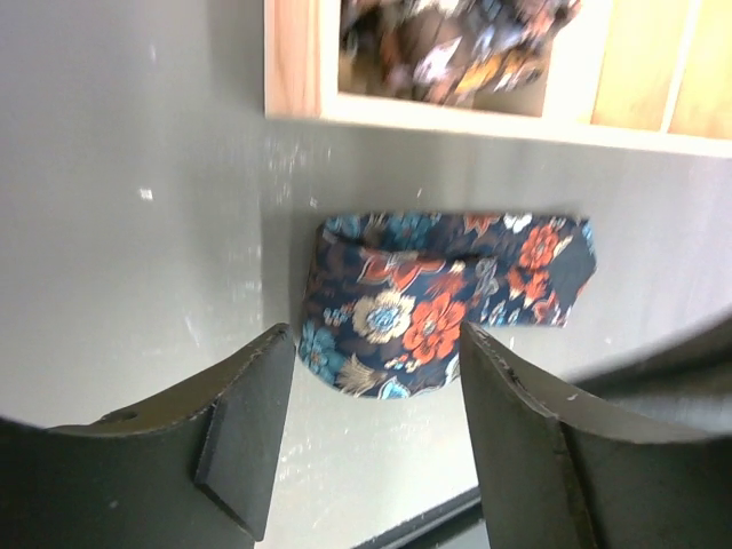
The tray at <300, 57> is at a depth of 15.0 centimeters.
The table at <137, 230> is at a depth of 16.8 centimeters.
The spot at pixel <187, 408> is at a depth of 7.9 centimeters.
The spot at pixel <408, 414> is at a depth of 28.0 centimeters.
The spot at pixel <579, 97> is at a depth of 28.1 centimeters.
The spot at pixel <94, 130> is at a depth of 15.3 centimeters.
